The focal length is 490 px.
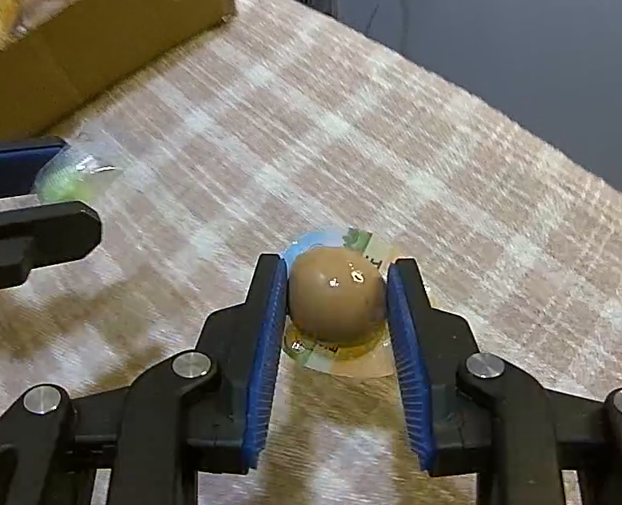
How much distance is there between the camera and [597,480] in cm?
6.6

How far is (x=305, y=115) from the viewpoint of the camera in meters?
0.22

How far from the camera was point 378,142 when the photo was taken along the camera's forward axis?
21.0 cm

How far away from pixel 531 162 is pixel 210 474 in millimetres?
183

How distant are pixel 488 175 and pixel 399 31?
0.67 metres

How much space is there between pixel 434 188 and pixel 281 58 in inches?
4.06

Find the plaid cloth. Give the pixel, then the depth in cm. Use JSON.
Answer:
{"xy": [488, 202], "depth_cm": 19.4}

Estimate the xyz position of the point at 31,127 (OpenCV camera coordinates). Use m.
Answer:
(-0.145, -0.057, 0.219)

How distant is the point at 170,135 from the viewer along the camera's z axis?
0.724 ft

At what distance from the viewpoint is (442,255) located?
0.616 feet

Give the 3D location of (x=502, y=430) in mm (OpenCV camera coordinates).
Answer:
(28, 28, 68)

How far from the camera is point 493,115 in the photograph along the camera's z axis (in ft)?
0.70

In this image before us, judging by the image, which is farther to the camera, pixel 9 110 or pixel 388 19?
pixel 388 19

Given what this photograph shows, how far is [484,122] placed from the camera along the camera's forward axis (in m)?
0.21

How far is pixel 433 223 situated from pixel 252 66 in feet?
0.40

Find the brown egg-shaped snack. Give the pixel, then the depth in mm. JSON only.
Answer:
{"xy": [335, 296], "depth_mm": 122}

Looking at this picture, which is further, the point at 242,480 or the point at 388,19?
the point at 388,19

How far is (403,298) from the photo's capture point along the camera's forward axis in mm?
107

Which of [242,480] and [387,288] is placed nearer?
[387,288]
